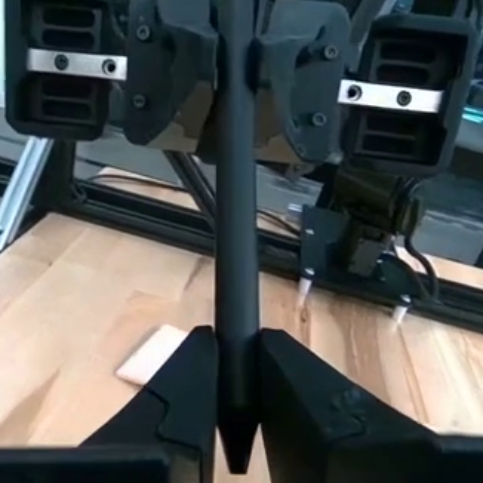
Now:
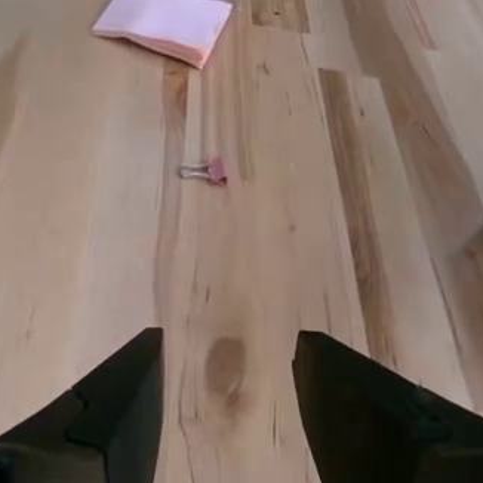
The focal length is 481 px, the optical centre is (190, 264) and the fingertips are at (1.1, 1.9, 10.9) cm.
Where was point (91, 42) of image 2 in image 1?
[112, 384]
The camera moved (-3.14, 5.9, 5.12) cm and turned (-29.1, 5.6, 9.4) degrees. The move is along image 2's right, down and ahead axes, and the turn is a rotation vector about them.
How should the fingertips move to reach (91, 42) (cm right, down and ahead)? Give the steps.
In image 1: (112, 384)
Lens distortion: small
Corrected for the turn = (112, 384) rotated by (29.1, -5.6, -9.4) degrees = (63, 151)
Shift in y = 151 - 42 = 109 px
Pixels from centre = 151 - 264 = -113 px
Depth = (focal length * move down - pixels from centre * move ahead) / shift = (481 * 5.9 - (-113) * 5.12) / 109 = (2837.9 - (-578.56)) / 109 = 3416.46 / 109 = 31.3 cm
Right of the camera ≈ -6.6 cm
Down from the camera ≈ -14.6 cm
From the fingertips = (right, down, depth) - fingertips = (-6.6, -14.6, 31.3) - (1.1, 1.9, 10.9) = (-7.7, -16.5, 20.4) cm
Would the fingertips close on that exact spot? no
